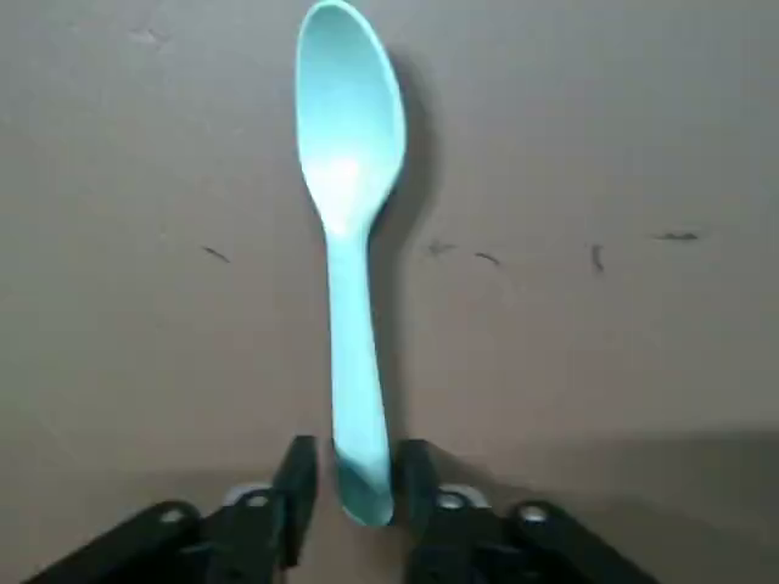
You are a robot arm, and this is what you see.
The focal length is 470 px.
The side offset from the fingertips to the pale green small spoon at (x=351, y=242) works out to 2 millimetres left.
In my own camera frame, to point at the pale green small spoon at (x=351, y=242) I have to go up.
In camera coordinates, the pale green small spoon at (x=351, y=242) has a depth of 126 millimetres.
